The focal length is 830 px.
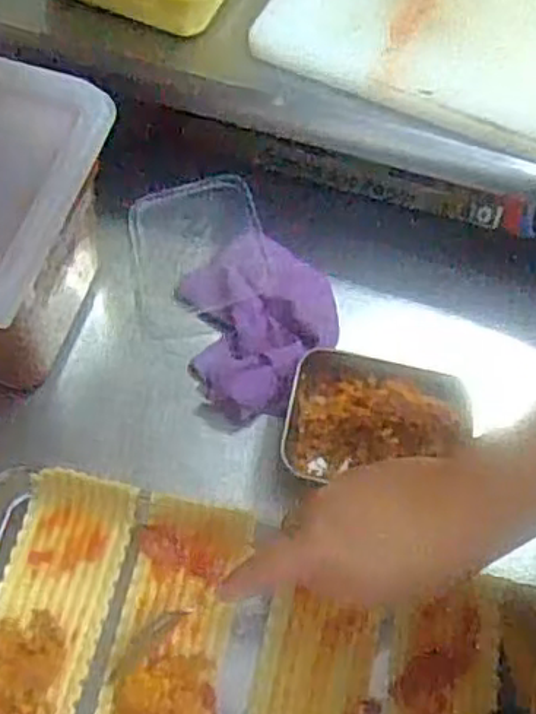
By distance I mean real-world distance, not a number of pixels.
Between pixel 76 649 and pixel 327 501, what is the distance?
22.5 cm

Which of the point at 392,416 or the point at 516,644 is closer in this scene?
the point at 516,644

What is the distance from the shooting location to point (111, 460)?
2.061 ft

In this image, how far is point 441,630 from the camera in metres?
0.576

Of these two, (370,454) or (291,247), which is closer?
(370,454)

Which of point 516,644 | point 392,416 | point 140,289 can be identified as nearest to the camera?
point 516,644

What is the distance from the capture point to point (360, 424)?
615 millimetres

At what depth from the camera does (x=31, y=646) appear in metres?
0.535

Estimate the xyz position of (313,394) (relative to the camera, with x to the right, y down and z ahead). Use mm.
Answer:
(34, 29, 635)

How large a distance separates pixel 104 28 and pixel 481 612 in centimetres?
51.4

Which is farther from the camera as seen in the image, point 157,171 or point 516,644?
point 157,171

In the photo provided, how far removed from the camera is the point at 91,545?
596 millimetres

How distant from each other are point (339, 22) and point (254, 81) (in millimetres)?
81

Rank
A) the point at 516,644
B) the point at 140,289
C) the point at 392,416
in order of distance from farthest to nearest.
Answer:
the point at 140,289 > the point at 392,416 > the point at 516,644

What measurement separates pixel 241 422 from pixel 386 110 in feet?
0.867

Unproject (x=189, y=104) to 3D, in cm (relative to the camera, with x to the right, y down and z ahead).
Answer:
(-6.2, -20.0, 64.5)

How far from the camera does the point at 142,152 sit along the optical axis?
67.7cm

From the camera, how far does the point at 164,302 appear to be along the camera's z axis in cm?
67.9

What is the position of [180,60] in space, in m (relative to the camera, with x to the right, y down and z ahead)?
(-0.068, -0.230, 0.632)

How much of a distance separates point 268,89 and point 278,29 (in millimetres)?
45

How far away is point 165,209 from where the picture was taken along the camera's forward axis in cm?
69.9

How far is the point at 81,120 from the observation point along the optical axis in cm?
54.1

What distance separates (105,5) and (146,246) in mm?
191
